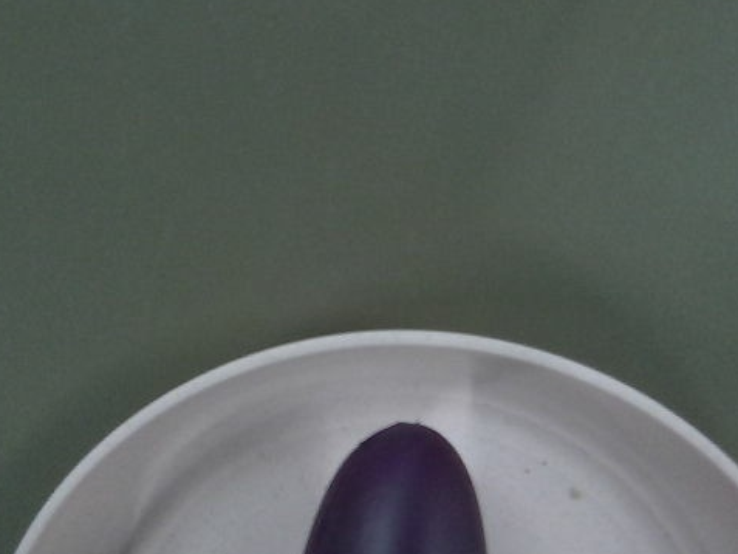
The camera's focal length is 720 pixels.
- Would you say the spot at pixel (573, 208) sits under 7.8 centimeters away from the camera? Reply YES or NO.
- NO.
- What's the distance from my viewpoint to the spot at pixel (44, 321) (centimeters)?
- 18.3 centimeters from the camera.
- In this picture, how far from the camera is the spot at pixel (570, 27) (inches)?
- Around 6.9 inches.
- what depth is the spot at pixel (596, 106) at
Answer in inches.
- 7.0 inches, roughly.
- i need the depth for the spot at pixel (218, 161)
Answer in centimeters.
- Depth: 17.8 centimeters.
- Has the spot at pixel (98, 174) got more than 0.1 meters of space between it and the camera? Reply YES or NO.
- YES.
